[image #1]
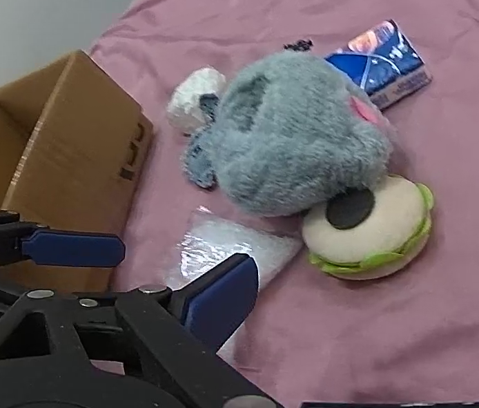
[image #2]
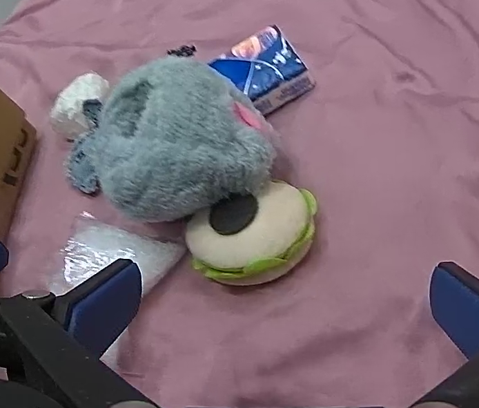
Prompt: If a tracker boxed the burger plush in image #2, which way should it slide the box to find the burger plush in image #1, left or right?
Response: right

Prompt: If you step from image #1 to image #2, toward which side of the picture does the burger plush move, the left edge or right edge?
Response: left edge

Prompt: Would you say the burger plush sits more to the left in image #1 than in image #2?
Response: no

